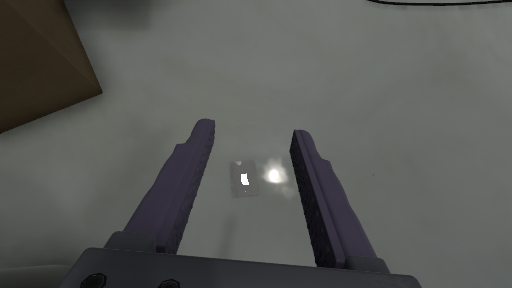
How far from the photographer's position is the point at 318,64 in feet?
1.535

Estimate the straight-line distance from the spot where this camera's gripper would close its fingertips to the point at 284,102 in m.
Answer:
0.284

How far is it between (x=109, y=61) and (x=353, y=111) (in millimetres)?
433

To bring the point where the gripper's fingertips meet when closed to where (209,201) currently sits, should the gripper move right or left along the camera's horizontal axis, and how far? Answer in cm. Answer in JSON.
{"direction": "left", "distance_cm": 6.9}

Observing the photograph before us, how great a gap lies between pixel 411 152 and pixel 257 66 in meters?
0.308

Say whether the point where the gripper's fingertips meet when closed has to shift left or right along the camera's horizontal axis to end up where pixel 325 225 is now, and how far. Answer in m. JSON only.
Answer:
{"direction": "right", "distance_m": 0.027}

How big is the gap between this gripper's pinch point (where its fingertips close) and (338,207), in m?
0.083

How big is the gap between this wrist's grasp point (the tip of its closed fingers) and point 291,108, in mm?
282

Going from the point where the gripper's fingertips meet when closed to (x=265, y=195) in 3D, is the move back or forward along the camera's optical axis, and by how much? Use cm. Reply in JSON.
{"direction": "forward", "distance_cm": 22.3}

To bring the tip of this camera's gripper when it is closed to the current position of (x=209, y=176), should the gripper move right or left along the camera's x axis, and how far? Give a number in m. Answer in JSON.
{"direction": "left", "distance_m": 0.071}

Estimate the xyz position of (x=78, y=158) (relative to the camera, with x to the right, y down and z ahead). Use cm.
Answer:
(-27.0, 2.2, 38.2)

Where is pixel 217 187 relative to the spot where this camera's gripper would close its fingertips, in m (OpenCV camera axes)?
(-0.058, 0.073, 0.220)

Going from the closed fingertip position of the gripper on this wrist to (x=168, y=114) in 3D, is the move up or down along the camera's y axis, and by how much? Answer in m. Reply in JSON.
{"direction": "up", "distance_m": 0.043}

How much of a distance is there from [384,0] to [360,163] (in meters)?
0.363

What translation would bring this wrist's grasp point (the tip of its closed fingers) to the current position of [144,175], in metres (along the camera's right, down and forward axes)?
(-0.168, 0.053, 0.215)

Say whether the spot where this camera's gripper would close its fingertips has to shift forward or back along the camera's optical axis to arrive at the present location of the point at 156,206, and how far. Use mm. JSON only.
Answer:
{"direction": "back", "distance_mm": 82}

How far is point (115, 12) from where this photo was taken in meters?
0.461

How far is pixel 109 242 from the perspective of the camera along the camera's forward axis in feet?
0.226

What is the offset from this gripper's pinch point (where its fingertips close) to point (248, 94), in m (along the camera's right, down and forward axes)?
(-0.011, -0.081, 0.270)

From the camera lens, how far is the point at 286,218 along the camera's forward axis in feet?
1.259
